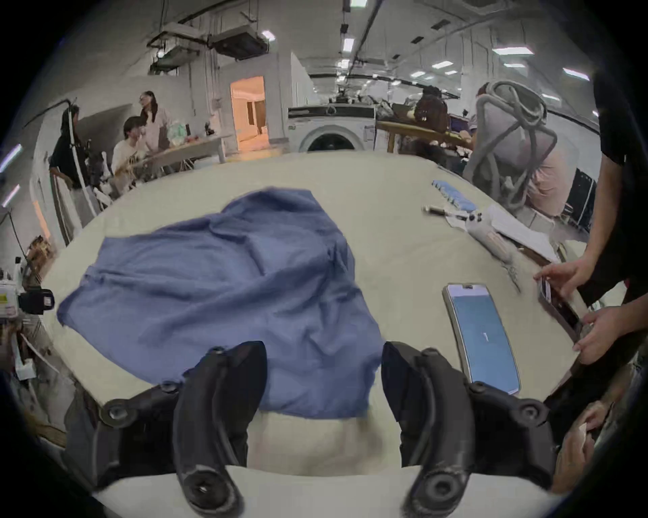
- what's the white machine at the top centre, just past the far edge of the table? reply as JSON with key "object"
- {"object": "front-loading washing machine"}
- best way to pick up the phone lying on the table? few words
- Grip gently by its side edges
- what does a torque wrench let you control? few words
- How tightly a fastener is turned
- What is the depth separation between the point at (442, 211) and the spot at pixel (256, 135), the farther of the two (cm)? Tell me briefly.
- Something like 468.0 centimetres.
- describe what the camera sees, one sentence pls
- A pale table with a rumpled blue cloth and a few small items on it, black gripper parts in front, and people in a busy workspace behind.
